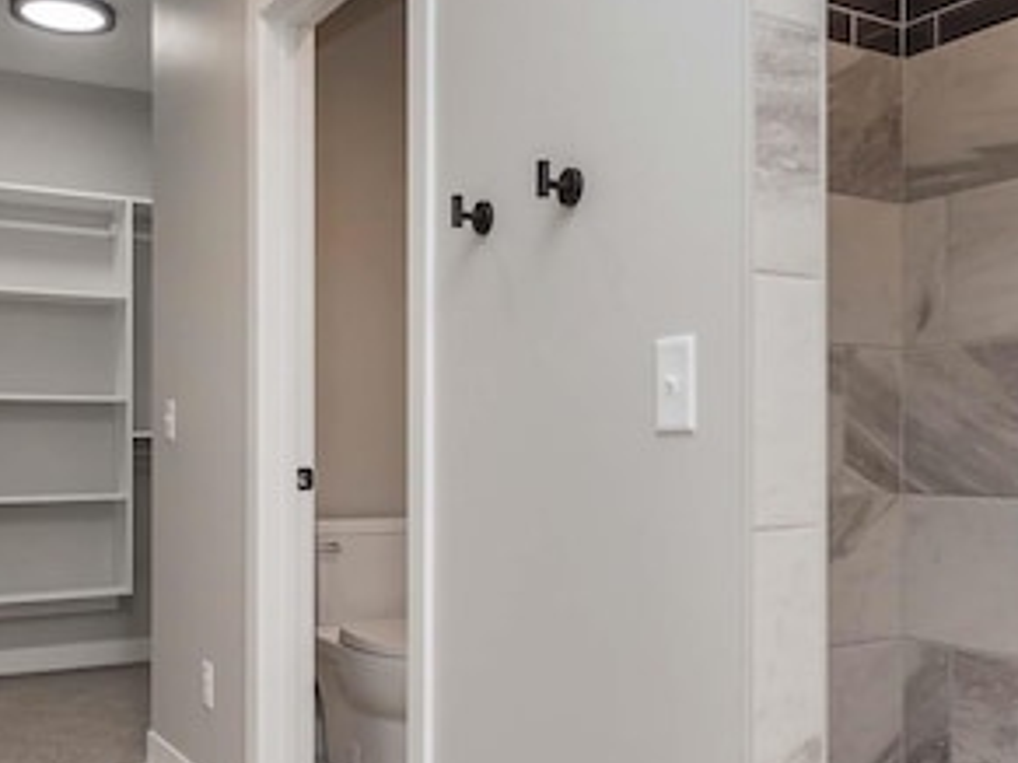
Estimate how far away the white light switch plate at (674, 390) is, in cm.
151.8
